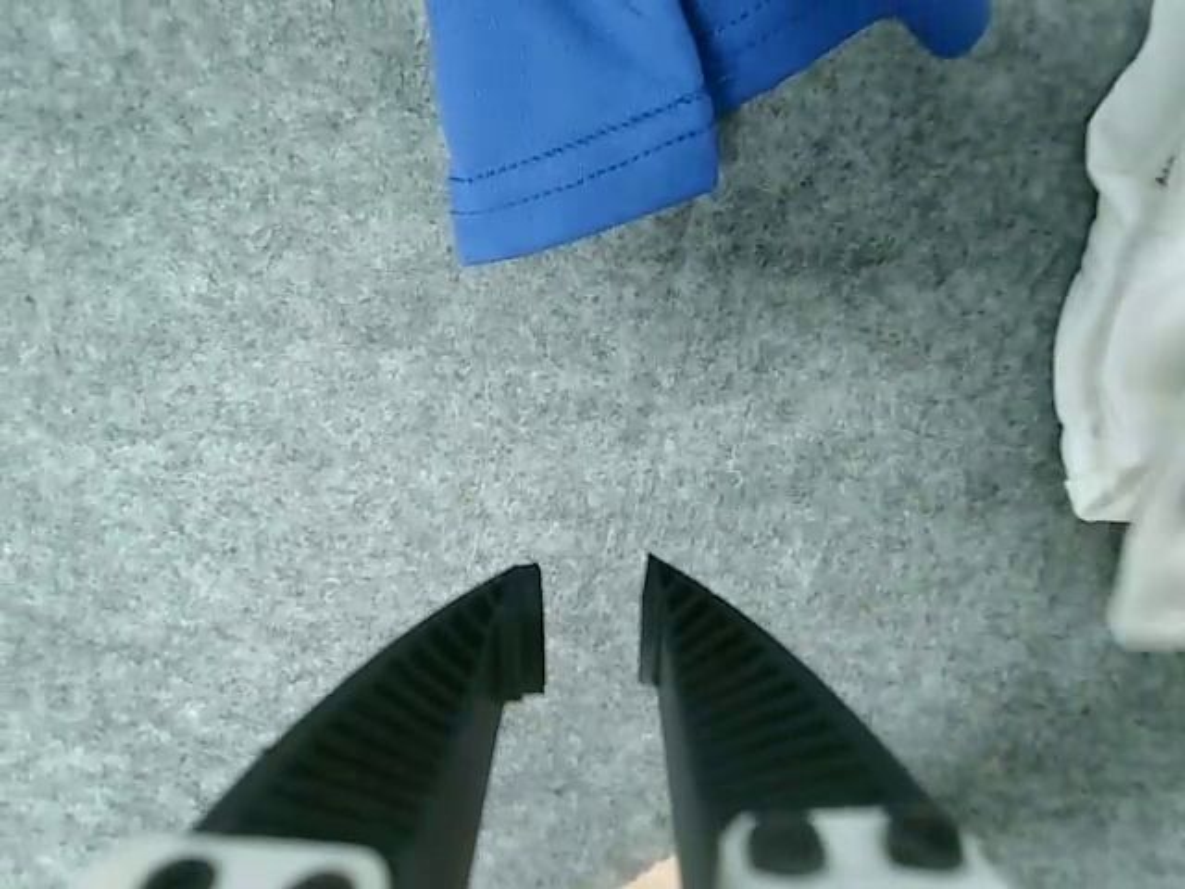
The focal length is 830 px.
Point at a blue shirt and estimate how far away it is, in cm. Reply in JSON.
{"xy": [576, 95], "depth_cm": 15.8}
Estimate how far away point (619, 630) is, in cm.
21.6
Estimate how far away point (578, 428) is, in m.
0.199
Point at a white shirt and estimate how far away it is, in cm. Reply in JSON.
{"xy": [1130, 371], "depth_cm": 17.6}
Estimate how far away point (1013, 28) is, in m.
0.170
